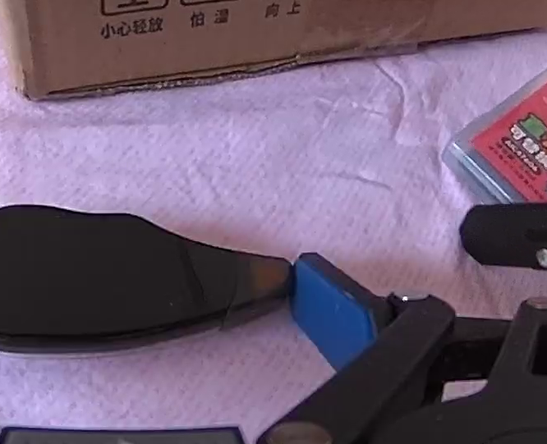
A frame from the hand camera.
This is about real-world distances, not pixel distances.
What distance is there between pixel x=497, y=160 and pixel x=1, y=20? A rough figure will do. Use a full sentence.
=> Measured in 3D, the distance from pixel x=497, y=160 to pixel x=1, y=20 is 16 centimeters.
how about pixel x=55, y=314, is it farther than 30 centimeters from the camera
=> no
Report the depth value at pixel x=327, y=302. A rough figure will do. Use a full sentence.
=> Pixel x=327, y=302 lies at roughly 13 centimeters from the camera.
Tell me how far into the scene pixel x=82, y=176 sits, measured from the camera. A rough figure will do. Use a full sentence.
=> Along the camera's viewing axis, pixel x=82, y=176 is 17 centimeters out.
